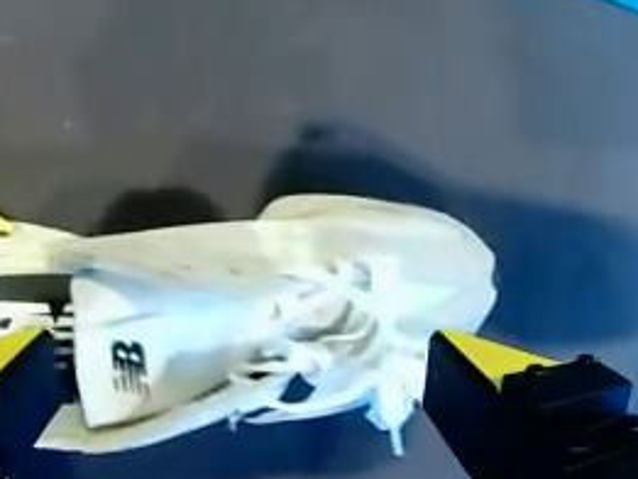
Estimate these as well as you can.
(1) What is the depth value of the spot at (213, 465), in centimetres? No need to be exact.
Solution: The camera is 25 cm from the spot at (213, 465).
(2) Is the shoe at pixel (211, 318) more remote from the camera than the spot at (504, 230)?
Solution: No.
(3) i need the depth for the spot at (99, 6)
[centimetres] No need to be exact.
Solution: Maybe 23 cm.
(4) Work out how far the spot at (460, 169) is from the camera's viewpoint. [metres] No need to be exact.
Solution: It's roughly 0.32 m from the lens.
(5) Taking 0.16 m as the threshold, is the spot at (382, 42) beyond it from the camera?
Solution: Yes.
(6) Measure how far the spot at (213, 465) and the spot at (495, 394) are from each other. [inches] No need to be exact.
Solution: roughly 8 in
